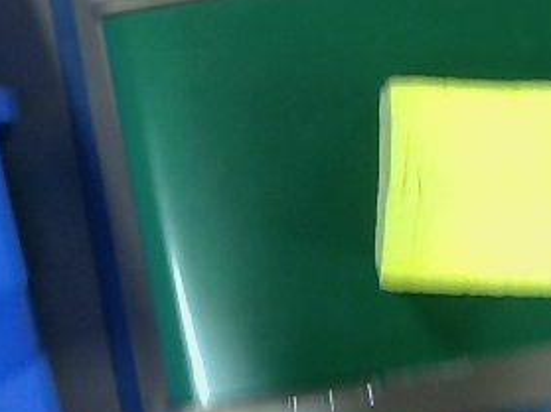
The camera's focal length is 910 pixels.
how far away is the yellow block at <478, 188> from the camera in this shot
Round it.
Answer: 30 cm
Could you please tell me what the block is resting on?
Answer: The block is resting on a green surface.
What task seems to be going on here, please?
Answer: Possibly reaching for or placing a block.
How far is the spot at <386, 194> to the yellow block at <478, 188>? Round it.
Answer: 3 cm
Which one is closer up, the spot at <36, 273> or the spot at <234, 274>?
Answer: The spot at <234, 274>
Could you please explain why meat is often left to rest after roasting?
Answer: Resting helps the meat hold on to its juices when it is cut.
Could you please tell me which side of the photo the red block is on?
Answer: The block is yellow, not red; it's on the right.
